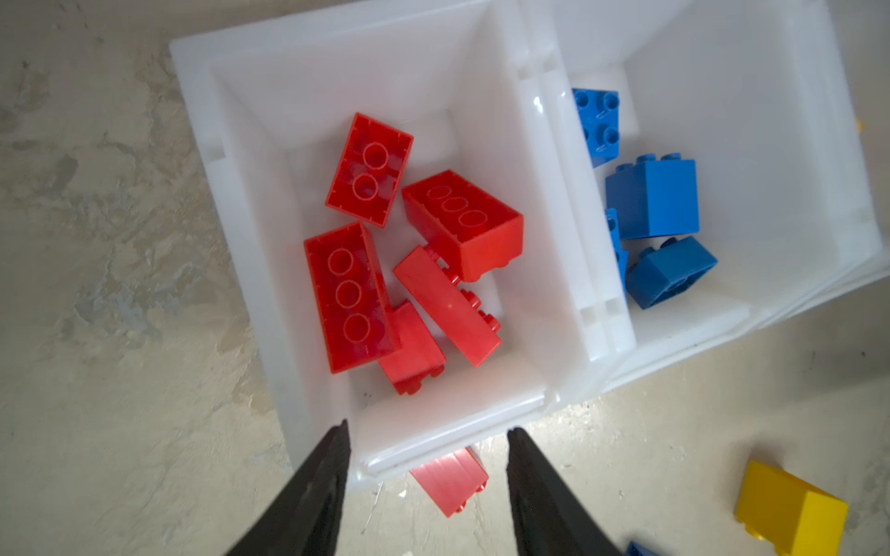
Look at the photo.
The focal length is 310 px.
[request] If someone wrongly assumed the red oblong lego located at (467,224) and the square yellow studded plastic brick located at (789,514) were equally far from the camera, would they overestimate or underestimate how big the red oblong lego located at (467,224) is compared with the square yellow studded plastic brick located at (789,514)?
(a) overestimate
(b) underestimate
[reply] a
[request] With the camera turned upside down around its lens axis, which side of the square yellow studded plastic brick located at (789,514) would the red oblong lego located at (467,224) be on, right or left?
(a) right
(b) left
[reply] a
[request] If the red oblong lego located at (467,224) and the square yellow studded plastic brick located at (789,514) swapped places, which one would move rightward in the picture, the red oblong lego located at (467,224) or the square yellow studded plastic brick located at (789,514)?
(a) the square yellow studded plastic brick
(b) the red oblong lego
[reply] b
